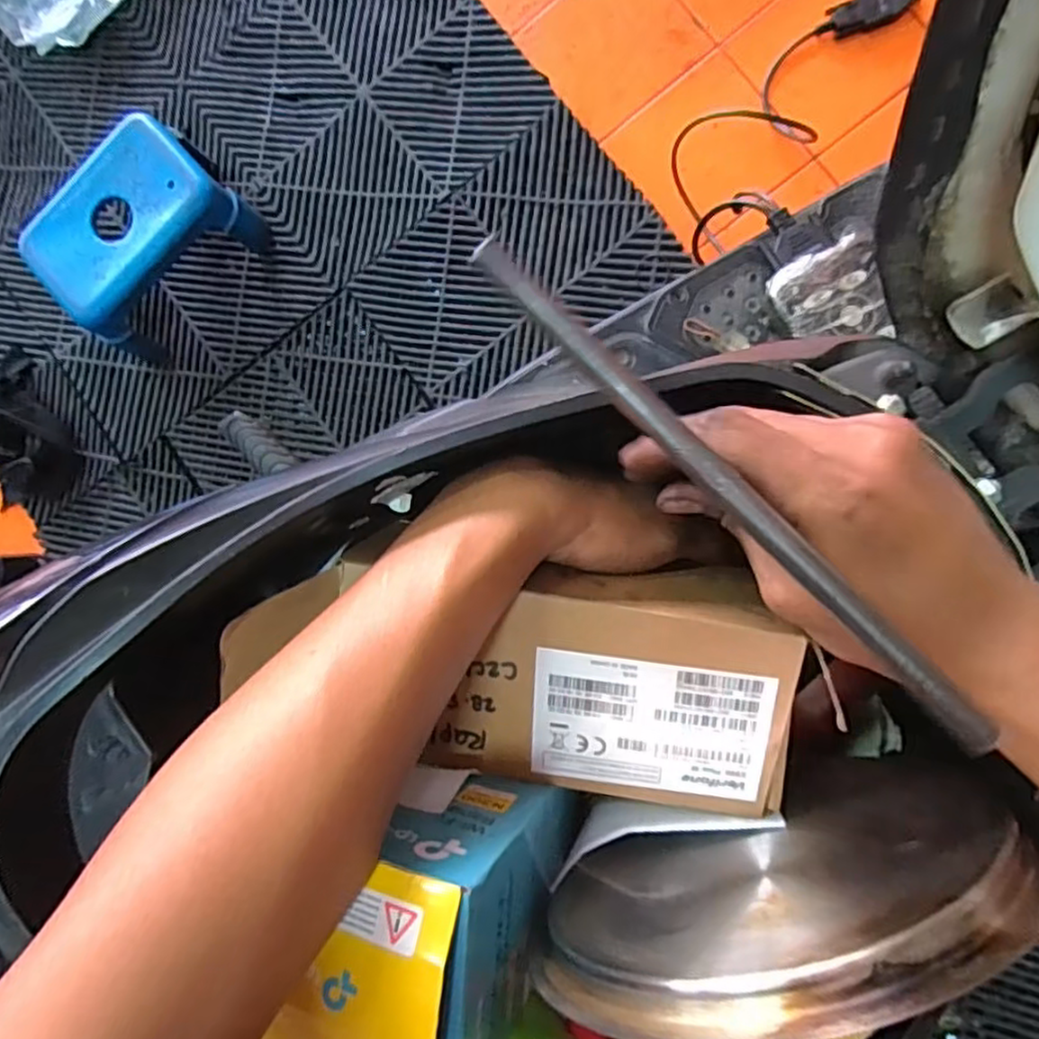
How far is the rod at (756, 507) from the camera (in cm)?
19.1
